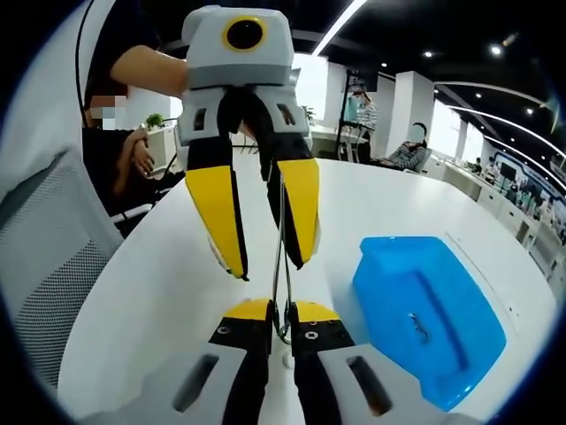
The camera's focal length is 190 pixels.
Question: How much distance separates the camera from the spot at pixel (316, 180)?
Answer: ~0.3 feet

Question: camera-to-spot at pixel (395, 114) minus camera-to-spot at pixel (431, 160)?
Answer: ~3.1 feet

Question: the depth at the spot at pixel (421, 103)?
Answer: ~8.6 feet

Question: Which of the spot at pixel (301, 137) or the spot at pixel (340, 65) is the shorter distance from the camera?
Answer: the spot at pixel (301, 137)

